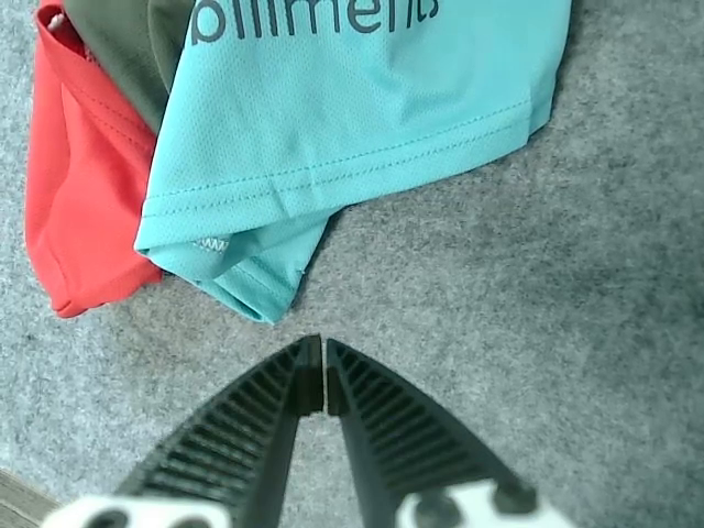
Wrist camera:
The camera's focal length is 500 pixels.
Find the depth of the red shirt at [83, 210].
20.4 cm
I want to know how far the spot at [189, 394] is from the red shirt at [83, 210].
9.8 cm
Checking: how far is the spot at [495, 307] from my camera right now?
20.5 cm
